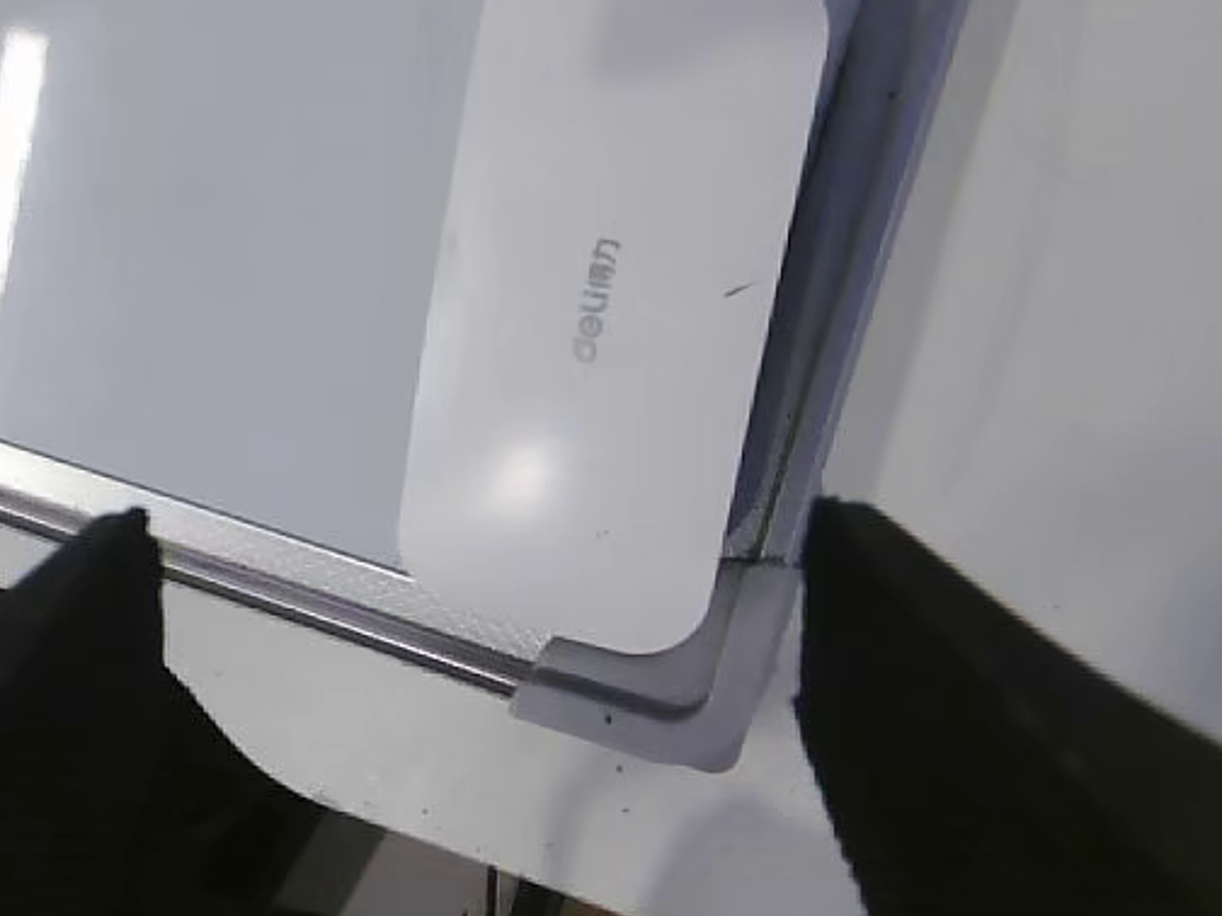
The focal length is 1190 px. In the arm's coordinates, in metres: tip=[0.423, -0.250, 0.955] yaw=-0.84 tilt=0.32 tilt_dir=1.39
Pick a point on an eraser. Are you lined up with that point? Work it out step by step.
Eraser: pixel (614, 292)
Spot straight below the gripper: (577, 371)
Gap right in the picture ≈ 0.007 m
Gap up in the picture ≈ 0.015 m
Picture right, in the arm's axes = (cos(yaw), sin(yaw)) = (cos(-0.84), sin(-0.84)) = (0.667, -0.745)
Picture up, in the arm's axes = (-sin(yaw), cos(yaw)) = (0.745, 0.667)
Move = gap right × picture right + gap up × picture up = 0.007 × (0.667, -0.745) + 0.015 × (0.745, 0.667) = (0.016, 0.005) m
Target = tip + move = (0.423, -0.250) + (0.016, 0.005) = (0.439, -0.245) m
Distance to move = √(0.016² + 0.005²) = 0.017 m
Lined up (within 0.02 m)? 0.017 < 0.02, so yes
